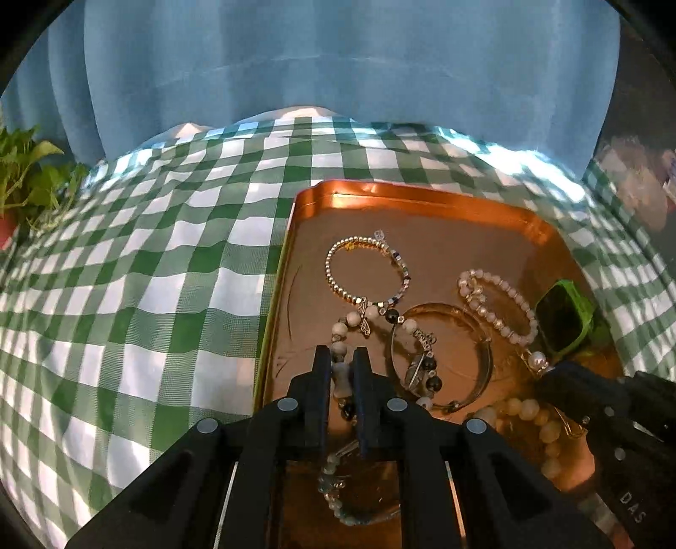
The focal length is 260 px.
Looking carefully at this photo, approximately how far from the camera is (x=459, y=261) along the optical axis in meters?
0.178

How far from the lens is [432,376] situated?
122mm

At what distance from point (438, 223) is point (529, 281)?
9.2cm

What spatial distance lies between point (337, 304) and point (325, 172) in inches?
6.05

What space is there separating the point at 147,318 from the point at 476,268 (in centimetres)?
23.2

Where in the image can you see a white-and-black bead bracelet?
(341, 374)

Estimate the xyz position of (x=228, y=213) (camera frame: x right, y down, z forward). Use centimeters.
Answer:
(-9.2, -6.1, 20.0)

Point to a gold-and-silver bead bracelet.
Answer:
(363,271)

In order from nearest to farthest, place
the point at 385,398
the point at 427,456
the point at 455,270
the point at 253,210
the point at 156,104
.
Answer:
the point at 427,456 → the point at 385,398 → the point at 455,270 → the point at 253,210 → the point at 156,104

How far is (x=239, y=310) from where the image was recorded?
0.143 m

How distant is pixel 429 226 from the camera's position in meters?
0.200

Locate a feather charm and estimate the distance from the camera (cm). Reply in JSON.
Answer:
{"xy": [411, 372], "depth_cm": 12.5}

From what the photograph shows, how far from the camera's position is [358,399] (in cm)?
7.9

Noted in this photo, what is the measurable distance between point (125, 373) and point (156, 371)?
2.5 cm

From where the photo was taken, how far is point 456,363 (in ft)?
0.425

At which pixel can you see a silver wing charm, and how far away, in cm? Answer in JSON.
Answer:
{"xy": [364, 323], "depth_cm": 14.3}

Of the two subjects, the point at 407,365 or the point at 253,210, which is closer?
the point at 407,365

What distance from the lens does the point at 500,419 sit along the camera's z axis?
10.7 centimetres

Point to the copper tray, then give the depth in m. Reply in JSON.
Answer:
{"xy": [422, 199], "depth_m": 0.208}

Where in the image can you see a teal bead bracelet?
(334, 495)

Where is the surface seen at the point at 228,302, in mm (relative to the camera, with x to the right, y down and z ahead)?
(-65, 10, 145)

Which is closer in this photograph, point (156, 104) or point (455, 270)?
point (455, 270)

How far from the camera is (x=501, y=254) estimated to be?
0.186 meters
